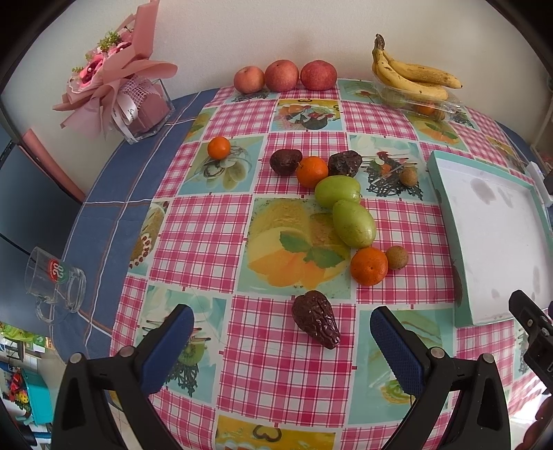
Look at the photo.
What distance separates pixel x=379, y=243 from the camera? Answer in a sentence. -> By my estimate, pixel x=379, y=243 is 21.3 cm from the camera.
What depth does the camera see the counter located at x=283, y=363 at? Answer in a sentence. -> The range from the camera to the counter located at x=283, y=363 is 17.4 cm.
Pixel x=176, y=89 or the wrinkled dark fruit located at x=315, y=319, which one's closer? Answer in a sentence. -> Weighing the wrinkled dark fruit located at x=315, y=319 against pixel x=176, y=89 for camera distance, the nearer is the wrinkled dark fruit located at x=315, y=319.
Please report the distance between the lens and pixel x=315, y=425. Answer in a sentence. -> Pixel x=315, y=425 has a depth from the camera of 14.0 cm.
